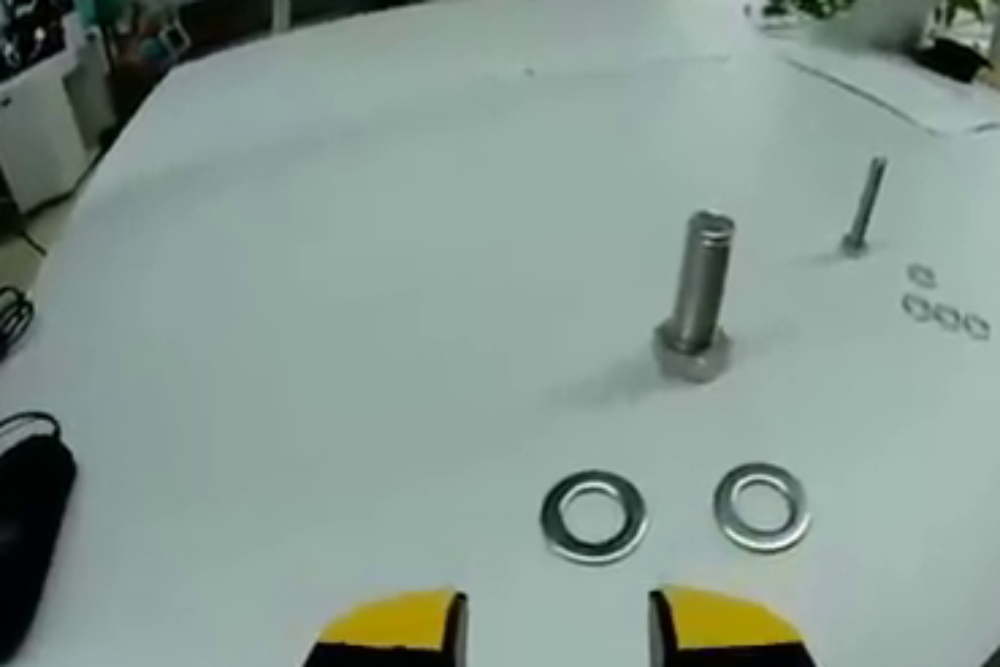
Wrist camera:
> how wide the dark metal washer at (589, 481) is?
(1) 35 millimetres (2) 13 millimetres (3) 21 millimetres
1
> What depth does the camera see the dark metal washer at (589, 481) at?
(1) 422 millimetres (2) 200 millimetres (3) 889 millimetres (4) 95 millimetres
2
